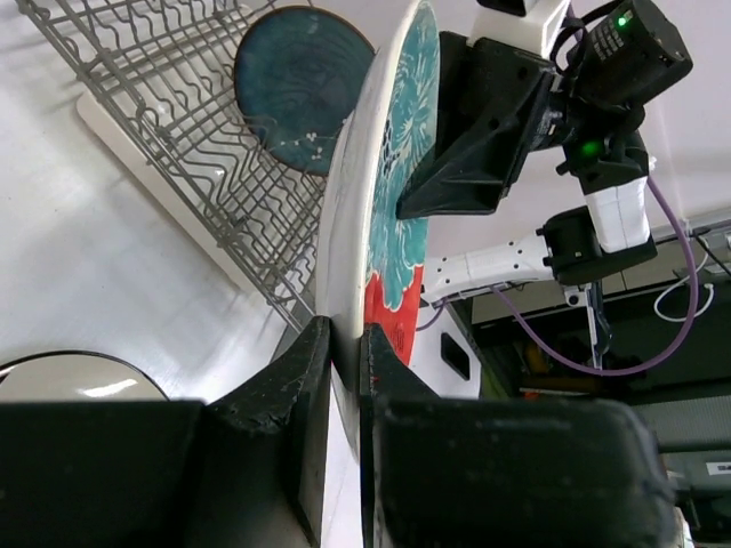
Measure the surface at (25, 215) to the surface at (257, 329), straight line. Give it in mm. 286
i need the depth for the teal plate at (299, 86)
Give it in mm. 575
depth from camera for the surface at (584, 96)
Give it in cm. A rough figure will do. 32
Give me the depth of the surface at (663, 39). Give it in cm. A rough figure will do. 29
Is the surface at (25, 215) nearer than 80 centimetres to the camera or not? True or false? True
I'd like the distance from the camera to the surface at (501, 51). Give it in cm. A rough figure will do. 28
